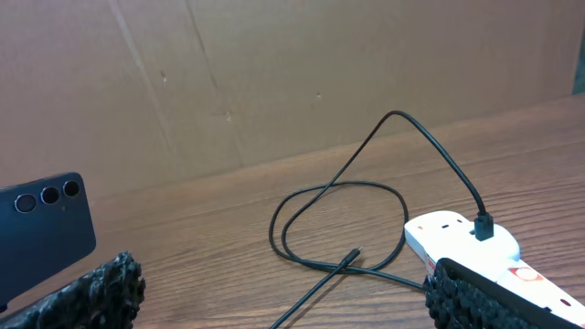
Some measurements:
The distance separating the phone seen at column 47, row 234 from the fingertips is 23 centimetres.
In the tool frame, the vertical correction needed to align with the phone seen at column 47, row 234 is 7 centimetres down.
